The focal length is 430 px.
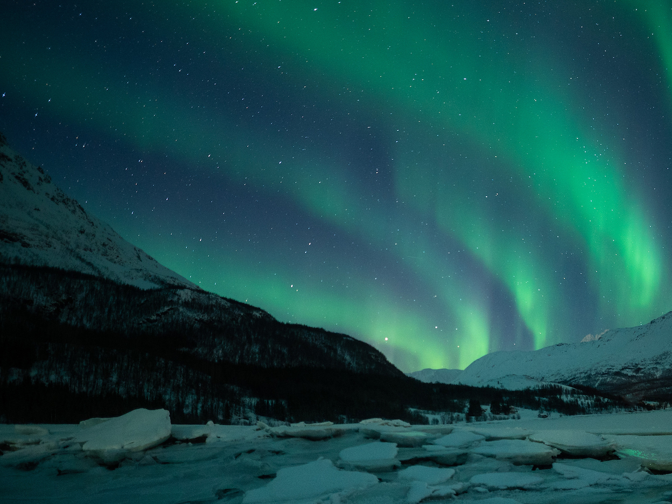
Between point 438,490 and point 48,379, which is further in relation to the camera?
point 48,379

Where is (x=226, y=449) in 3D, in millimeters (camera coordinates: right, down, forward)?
(-3639, 6615, 14215)

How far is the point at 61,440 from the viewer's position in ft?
44.5

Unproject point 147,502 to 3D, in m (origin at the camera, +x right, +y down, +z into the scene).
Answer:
(-3.97, 5.31, 8.99)

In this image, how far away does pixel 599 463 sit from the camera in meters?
12.1

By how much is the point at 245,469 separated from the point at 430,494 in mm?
5453

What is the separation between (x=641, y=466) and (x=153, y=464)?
44.4 ft

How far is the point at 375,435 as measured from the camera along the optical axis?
16.8 meters

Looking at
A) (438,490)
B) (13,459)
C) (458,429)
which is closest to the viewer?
(438,490)

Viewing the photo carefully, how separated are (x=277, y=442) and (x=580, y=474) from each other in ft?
32.1

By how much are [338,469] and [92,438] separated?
8.07 metres

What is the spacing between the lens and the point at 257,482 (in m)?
10.6

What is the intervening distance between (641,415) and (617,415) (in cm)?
556

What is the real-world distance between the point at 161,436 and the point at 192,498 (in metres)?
5.19

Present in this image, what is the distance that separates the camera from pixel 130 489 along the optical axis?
33.1 ft

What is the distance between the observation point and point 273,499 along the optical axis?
29.5 feet

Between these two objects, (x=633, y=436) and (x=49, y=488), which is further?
(x=633, y=436)

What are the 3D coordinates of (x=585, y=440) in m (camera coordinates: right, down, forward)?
(8.19, 6.22, 13.94)

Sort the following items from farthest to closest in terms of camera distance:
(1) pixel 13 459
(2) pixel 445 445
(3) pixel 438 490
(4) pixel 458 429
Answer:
1. (4) pixel 458 429
2. (2) pixel 445 445
3. (1) pixel 13 459
4. (3) pixel 438 490

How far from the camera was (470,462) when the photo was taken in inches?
497

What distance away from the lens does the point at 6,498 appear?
9015 millimetres

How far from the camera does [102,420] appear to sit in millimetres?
17433

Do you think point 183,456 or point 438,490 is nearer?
point 438,490
